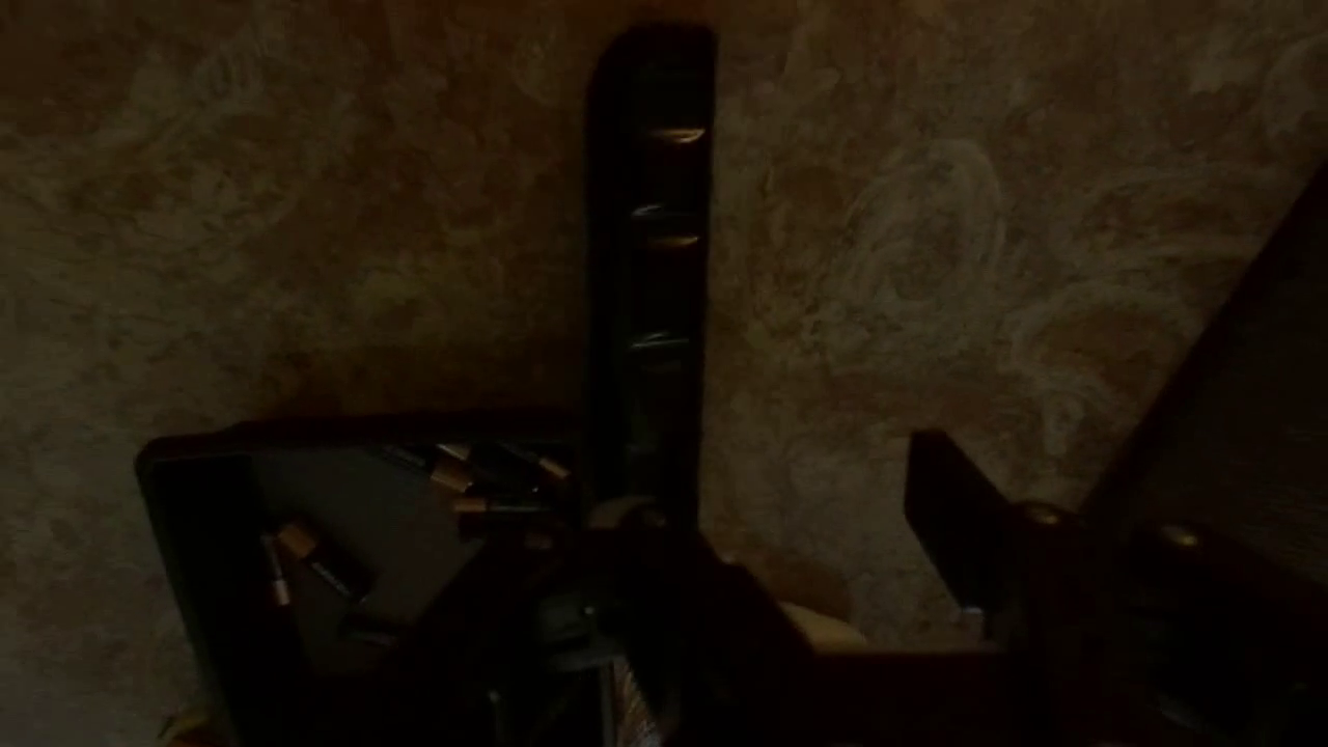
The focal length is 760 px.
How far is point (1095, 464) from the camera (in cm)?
35.5
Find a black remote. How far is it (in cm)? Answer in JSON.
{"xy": [654, 280], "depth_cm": 27.7}
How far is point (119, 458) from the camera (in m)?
0.339
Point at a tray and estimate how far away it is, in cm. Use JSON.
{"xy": [213, 549], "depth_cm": 31.7}
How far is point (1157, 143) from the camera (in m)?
0.300
